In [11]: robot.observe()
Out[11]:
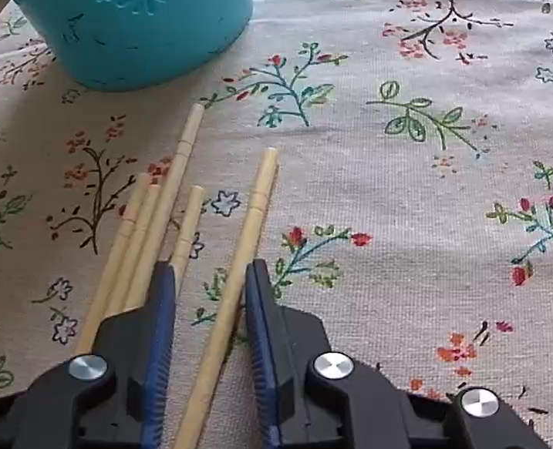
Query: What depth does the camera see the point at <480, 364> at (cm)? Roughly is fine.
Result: ~11 cm
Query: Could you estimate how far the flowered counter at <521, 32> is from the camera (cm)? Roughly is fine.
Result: ~16 cm
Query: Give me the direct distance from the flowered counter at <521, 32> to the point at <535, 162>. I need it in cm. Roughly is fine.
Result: ~7 cm
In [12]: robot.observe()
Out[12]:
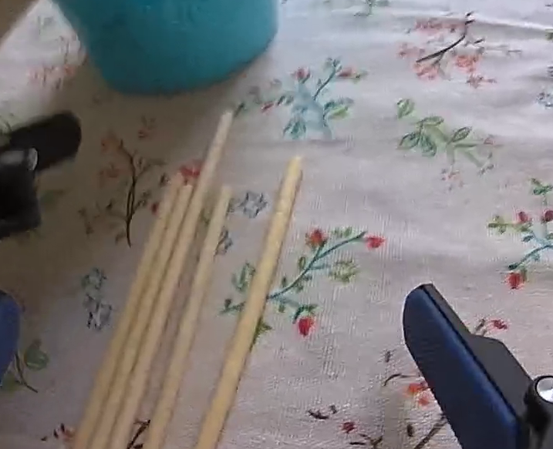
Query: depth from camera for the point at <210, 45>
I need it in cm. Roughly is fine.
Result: ~19 cm
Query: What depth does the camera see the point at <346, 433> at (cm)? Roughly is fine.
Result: ~12 cm
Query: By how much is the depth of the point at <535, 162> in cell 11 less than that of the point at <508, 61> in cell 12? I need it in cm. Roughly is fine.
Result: 5 cm
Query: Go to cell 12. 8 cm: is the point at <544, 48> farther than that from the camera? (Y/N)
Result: Y
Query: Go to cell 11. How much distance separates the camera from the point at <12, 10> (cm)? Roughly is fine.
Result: ~25 cm
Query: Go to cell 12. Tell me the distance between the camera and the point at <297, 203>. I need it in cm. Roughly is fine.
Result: ~16 cm
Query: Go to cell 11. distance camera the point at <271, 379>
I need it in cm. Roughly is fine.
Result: ~8 cm
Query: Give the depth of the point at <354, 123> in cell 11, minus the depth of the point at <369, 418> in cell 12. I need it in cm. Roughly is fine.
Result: 4 cm
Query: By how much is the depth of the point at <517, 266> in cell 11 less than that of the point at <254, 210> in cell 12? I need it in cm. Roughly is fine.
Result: 4 cm
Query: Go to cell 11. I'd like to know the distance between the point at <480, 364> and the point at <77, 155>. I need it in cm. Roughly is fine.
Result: ~16 cm
